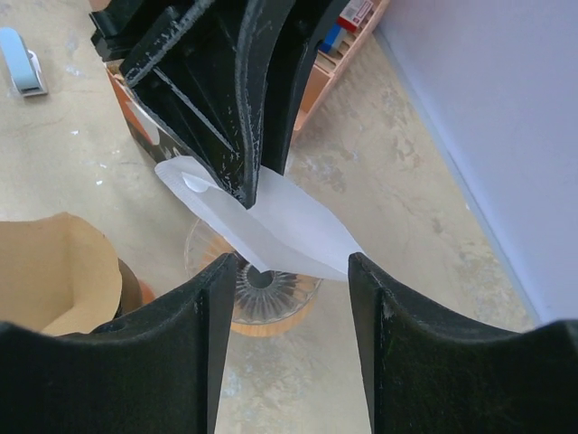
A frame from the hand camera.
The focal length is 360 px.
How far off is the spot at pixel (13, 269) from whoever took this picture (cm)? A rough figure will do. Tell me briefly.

Roughly 21 cm.

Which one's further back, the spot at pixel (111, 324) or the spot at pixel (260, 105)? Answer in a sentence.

I'd go with the spot at pixel (260, 105).

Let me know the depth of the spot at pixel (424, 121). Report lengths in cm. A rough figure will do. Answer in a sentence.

That's 57 cm.

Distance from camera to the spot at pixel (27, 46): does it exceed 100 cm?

no

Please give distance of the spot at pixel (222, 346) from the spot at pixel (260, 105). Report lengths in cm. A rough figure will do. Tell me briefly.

10 cm or so.

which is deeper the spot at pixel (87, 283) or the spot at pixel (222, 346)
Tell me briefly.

the spot at pixel (87, 283)

